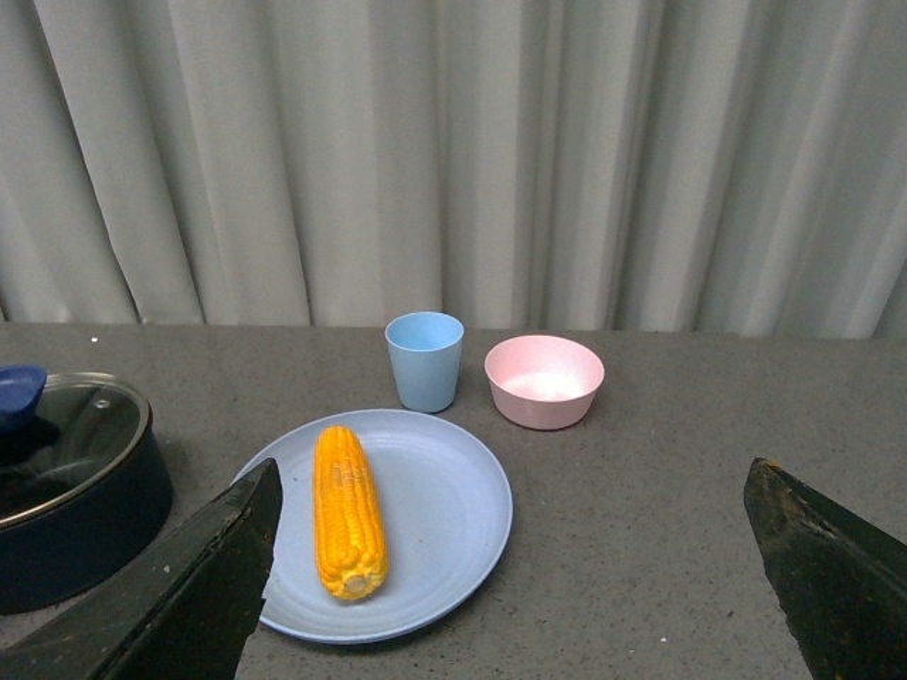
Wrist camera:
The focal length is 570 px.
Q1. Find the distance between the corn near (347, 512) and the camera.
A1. ~39.5 cm

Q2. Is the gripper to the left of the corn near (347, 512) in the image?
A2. no

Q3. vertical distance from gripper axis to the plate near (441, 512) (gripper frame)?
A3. down: 27.3 cm

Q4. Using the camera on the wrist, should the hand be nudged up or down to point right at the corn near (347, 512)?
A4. down

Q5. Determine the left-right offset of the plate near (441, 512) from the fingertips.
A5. left: 1.9 cm

